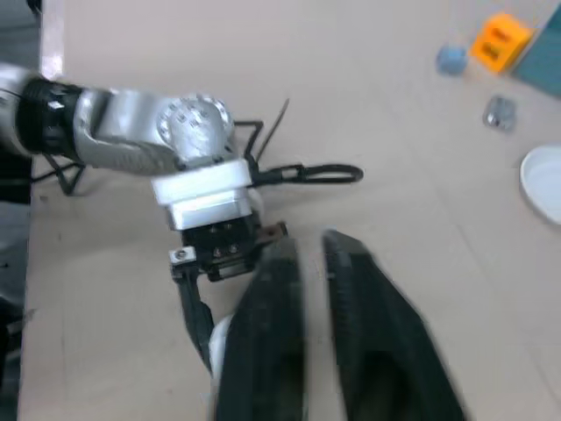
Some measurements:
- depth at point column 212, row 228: 20.5cm.
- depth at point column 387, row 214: 33.4cm.
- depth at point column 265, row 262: 7.7cm.
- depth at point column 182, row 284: 20.8cm.
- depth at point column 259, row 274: 7.5cm.
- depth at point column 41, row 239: 29.6cm.
